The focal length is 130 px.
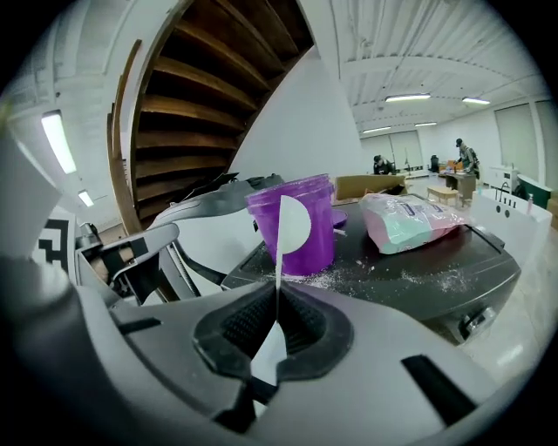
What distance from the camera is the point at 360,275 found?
0.18 meters

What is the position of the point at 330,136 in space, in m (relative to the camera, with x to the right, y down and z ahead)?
(0.548, -0.869, 1.219)

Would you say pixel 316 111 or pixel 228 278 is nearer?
pixel 228 278

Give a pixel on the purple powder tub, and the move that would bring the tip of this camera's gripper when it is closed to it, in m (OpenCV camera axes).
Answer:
(325, 239), offset (0.088, -0.015, 0.111)

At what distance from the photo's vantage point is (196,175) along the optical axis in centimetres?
148.2

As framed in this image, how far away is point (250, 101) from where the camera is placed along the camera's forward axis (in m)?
1.13

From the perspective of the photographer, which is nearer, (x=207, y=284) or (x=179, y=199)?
(x=207, y=284)

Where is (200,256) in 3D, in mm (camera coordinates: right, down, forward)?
(-317, 159, 480)

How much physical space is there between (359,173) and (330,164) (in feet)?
1.14

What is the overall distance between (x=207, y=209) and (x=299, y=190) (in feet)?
1.32

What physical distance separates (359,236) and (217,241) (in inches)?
18.63

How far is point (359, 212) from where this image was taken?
42.8 centimetres

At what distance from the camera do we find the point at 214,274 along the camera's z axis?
0.49m

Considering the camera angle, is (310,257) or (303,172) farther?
(303,172)

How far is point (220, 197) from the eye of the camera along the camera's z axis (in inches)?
19.45

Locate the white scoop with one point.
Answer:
(294, 223)

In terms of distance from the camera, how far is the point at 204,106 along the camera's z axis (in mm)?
867

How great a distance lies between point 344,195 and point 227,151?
57.99 inches

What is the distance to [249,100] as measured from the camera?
1109 mm
